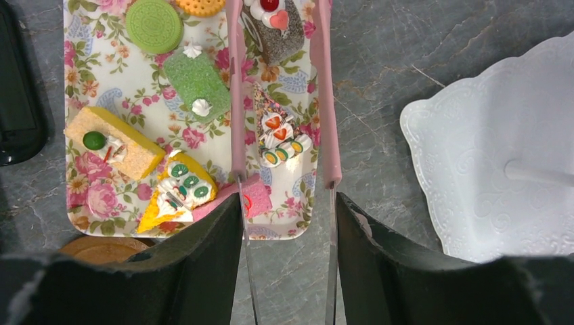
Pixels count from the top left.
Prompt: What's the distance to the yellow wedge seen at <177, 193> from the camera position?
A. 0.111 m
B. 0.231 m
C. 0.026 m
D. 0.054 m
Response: B. 0.231 m

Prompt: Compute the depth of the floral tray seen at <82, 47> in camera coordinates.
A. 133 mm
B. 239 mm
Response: B. 239 mm

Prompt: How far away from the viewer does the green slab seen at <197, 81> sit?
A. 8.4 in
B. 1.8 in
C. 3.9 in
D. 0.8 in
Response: A. 8.4 in

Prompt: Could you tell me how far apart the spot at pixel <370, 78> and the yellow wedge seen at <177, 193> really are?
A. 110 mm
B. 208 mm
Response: B. 208 mm

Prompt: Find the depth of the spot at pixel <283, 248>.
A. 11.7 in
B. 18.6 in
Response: A. 11.7 in

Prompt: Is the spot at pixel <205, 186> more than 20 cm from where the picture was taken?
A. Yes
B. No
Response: A. Yes

